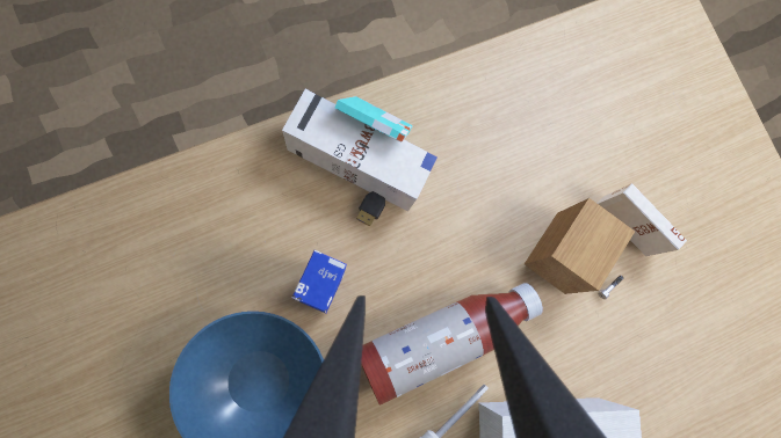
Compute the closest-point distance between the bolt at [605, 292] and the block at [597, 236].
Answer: Approximately 2.4 cm
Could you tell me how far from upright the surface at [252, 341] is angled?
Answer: Approximately 53 deg
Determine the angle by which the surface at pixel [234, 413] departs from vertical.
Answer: Approximately 55 deg
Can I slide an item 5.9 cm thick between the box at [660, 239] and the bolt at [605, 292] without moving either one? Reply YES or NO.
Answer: NO
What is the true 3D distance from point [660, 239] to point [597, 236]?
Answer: Approximately 7.4 cm
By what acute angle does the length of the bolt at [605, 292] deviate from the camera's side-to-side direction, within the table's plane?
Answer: Approximately 41 deg
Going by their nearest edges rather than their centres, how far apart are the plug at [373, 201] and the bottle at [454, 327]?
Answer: Approximately 9.1 cm
